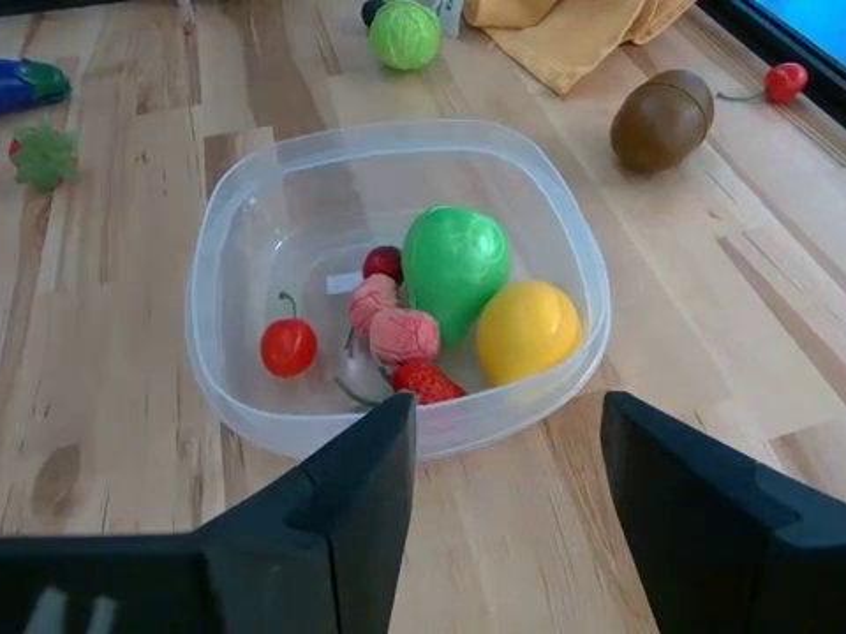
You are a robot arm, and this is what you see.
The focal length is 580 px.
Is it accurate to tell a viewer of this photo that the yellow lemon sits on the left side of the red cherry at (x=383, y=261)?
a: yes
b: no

b

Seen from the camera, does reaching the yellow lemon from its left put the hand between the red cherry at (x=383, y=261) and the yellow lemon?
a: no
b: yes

b

